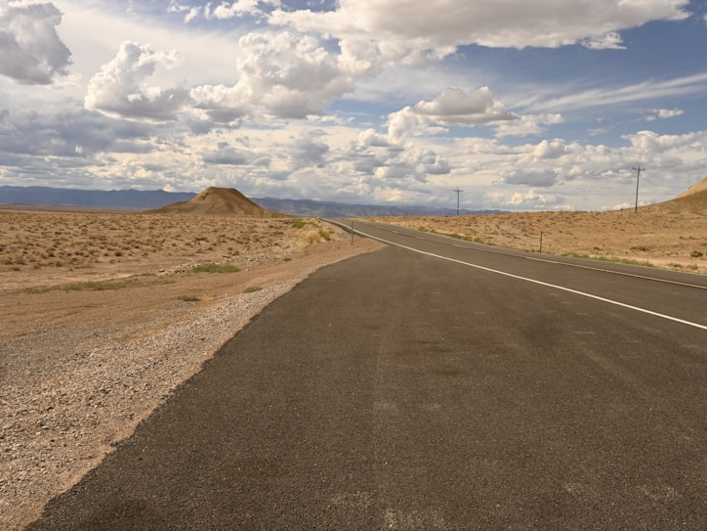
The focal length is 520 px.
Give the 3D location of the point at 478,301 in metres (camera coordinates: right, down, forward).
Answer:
(2.95, 0.84, 12.13)

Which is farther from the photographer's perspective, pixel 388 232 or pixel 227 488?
pixel 388 232

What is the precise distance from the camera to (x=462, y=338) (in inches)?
335

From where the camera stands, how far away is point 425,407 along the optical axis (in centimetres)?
548

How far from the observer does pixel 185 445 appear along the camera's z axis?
15.3 feet

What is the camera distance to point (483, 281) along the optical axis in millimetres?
15984

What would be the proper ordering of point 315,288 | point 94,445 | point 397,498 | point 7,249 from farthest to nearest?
1. point 7,249
2. point 315,288
3. point 94,445
4. point 397,498

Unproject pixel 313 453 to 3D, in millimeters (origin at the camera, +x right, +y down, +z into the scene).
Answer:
(-328, 1573, 4445)

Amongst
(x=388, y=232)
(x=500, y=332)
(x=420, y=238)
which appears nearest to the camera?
(x=500, y=332)

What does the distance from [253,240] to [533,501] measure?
47.7m

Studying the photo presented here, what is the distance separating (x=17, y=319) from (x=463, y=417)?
12.9 m

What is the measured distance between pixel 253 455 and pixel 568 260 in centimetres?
2460

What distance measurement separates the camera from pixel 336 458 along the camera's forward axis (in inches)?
171

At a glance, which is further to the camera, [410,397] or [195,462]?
[410,397]

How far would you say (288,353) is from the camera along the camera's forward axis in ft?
25.2

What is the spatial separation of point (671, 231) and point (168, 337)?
68.9 meters

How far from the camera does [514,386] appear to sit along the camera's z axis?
6.11 meters

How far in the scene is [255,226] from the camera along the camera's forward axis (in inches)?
2926

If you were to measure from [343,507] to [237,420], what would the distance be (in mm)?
1864

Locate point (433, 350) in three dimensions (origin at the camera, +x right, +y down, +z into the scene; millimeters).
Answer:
(1197, 1269, 7803)

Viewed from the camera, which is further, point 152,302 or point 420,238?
point 420,238

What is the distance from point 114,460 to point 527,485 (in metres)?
3.31

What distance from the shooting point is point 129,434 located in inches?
194
